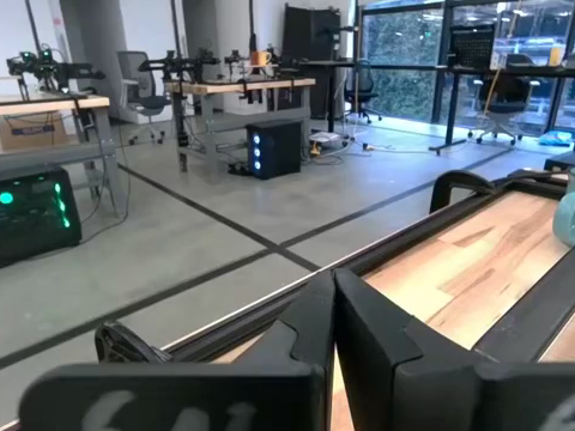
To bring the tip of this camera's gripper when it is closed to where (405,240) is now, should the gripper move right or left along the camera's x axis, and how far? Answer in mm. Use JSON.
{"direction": "right", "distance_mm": 146}

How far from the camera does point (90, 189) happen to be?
10.409 ft

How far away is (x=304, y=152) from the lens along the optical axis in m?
3.99

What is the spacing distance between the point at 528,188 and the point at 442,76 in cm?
484.1

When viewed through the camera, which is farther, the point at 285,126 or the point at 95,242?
the point at 285,126

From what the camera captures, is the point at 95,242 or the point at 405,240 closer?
the point at 405,240

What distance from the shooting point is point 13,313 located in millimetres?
1807

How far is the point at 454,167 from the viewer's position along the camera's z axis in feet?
12.63

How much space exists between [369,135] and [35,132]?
375.8cm

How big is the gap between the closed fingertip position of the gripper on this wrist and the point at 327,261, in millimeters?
2105

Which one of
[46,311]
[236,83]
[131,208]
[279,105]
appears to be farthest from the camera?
[279,105]

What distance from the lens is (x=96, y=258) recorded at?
229.9cm

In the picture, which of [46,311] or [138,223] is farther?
[138,223]

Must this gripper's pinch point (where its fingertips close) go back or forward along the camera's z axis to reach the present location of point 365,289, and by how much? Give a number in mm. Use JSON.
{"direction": "back", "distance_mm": 19}

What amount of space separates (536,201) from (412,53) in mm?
5115

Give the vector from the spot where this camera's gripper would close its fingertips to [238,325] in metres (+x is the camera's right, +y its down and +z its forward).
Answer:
(-0.057, 0.081, 0.251)

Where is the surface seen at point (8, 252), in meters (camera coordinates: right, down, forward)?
(-1.592, 0.209, 2.227)

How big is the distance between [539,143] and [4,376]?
517.3cm

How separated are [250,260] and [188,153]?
1848 millimetres

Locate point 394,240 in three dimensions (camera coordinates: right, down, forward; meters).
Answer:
(0.143, 0.033, 0.515)

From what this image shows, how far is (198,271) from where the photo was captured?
212.2cm

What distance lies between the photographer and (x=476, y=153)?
4.33m

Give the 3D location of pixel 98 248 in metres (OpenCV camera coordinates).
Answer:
(-1.167, 0.204, 2.414)

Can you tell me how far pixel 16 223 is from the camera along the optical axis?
2228 millimetres

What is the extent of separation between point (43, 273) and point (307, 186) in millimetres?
2059

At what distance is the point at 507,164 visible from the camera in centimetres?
387.3

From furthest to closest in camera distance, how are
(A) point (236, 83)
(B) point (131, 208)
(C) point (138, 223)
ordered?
(A) point (236, 83) → (B) point (131, 208) → (C) point (138, 223)
